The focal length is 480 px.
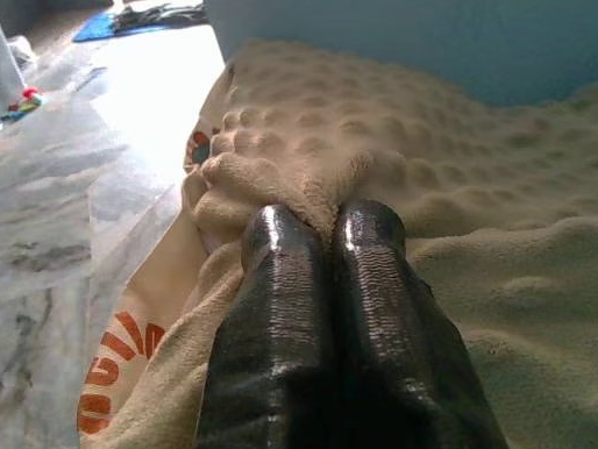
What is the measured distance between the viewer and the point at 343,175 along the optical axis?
0.118m

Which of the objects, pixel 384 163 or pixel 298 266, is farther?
pixel 384 163

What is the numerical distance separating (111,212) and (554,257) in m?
1.109

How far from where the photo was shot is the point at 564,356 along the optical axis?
3.49 inches

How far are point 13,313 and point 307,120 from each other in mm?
929

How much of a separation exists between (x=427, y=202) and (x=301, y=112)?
0.081 meters

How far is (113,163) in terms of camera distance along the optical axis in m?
1.257

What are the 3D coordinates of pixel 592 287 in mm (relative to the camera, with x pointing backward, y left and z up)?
(-101, -62, -13)

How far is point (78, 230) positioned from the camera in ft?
3.478

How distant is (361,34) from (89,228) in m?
0.940

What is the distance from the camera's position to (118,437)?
84 mm

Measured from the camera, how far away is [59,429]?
72.5 centimetres

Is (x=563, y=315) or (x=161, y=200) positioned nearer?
(x=563, y=315)

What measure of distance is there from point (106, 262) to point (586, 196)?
94.2 centimetres

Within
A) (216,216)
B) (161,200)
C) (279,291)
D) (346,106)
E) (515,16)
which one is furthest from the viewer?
(161,200)

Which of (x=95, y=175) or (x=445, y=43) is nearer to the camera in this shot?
(x=445, y=43)

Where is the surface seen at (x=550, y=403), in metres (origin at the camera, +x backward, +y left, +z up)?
(-0.083, -0.043, -0.030)

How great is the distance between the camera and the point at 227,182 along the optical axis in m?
0.128

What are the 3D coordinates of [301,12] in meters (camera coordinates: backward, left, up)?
(-0.279, -0.002, 0.127)

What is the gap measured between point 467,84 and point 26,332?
876 mm

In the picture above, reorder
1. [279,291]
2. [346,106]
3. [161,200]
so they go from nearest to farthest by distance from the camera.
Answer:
[279,291] → [346,106] → [161,200]

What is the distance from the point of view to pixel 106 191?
45.94 inches

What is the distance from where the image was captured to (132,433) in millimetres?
84
